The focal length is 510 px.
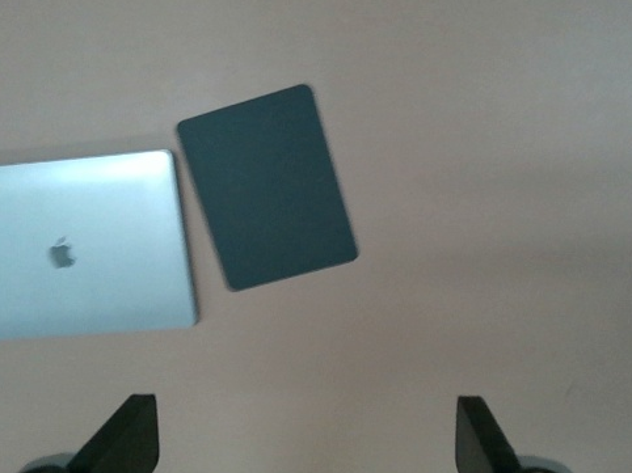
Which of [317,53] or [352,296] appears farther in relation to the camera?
[352,296]

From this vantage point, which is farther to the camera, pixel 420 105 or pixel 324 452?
pixel 324 452

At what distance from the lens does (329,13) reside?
21.44 inches

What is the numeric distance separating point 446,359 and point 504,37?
1.228ft

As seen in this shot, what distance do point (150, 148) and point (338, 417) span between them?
1.301 ft

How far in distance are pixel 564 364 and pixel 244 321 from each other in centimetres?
39.0

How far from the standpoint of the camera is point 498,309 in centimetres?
59.2

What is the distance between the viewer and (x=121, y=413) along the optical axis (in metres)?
0.139

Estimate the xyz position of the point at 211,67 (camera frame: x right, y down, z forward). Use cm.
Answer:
(-11.5, -18.8, 56.7)

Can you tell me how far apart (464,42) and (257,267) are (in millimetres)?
344

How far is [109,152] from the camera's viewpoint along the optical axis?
1.957ft

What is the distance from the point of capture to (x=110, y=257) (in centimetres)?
61.2

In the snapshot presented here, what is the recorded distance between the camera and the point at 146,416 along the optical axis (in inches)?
5.73

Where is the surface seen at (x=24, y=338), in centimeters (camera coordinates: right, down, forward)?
(-36.6, 12.8, 65.2)

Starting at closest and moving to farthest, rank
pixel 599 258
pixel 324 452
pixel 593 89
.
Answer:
pixel 593 89, pixel 599 258, pixel 324 452

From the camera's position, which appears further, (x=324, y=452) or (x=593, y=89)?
(x=324, y=452)

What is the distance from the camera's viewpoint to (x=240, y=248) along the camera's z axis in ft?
1.982

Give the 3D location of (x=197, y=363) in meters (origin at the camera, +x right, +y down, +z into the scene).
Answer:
(-0.147, 0.158, 0.639)

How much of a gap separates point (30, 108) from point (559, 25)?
59.7 centimetres

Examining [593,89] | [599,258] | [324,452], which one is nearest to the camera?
[593,89]

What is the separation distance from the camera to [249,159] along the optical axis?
581 mm

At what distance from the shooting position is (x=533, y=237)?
1.878 feet

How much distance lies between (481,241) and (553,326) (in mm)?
137
